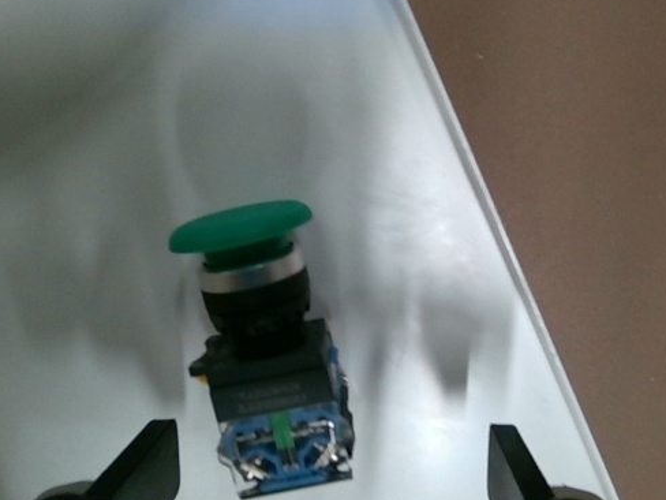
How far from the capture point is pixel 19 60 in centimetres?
16.6

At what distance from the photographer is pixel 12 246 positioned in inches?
6.90

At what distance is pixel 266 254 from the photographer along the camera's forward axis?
14.4 centimetres

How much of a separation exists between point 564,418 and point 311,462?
0.089m

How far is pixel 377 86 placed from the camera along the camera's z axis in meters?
0.161

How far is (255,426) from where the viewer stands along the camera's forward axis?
5.84 inches

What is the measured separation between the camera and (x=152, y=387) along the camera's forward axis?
18.2 centimetres

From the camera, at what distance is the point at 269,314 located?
143 mm

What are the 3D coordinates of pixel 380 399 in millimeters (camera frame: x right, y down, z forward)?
(16, 51, 179)

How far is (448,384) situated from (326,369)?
0.053 metres

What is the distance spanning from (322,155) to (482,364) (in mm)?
87

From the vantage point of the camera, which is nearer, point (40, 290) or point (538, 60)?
point (40, 290)

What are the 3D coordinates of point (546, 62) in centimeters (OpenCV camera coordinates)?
(9.5, -8.3, 22.6)

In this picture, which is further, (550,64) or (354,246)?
(550,64)

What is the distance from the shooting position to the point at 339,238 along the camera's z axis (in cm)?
17.0

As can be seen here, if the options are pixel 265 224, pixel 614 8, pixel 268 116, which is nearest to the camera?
pixel 265 224

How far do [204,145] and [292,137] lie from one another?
0.091ft

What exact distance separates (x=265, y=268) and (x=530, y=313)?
155 mm

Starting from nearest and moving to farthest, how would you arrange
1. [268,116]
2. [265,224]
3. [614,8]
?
[265,224] < [268,116] < [614,8]

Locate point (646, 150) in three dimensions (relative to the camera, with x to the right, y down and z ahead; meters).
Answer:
(0.144, -0.045, 0.230)

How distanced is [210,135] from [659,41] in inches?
7.86

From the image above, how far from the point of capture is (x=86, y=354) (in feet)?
0.593

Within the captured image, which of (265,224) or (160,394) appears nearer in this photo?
(265,224)
